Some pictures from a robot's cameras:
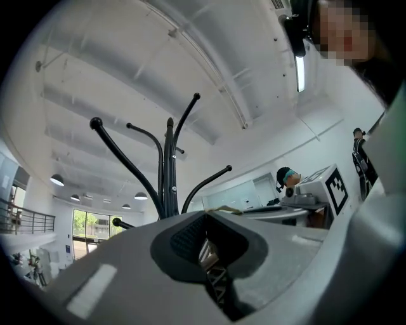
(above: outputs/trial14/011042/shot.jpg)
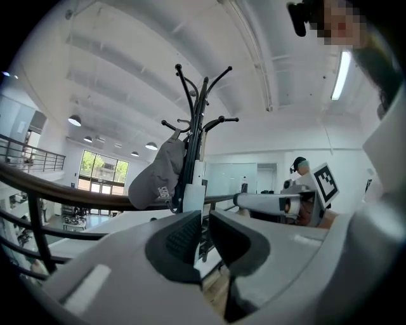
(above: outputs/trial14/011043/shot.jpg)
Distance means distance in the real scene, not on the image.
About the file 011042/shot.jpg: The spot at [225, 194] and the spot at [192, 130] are 3.41 m apart.
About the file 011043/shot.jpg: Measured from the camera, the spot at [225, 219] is 0.08 m away.
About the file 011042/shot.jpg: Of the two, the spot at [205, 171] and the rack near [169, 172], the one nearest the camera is the rack near [169, 172].
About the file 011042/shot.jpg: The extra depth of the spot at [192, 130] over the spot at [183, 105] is 0.58 m.
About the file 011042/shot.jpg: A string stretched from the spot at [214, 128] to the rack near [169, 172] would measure 2.88 m.
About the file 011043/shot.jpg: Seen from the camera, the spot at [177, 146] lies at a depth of 0.31 m.
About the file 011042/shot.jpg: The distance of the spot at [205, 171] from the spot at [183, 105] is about 2.09 m.
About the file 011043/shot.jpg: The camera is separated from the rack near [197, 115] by 0.38 m.
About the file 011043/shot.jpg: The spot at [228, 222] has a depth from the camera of 0.08 m.
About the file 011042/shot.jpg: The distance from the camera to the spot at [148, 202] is 5.24 m.
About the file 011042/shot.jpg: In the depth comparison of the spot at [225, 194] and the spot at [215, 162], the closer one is the spot at [215, 162].
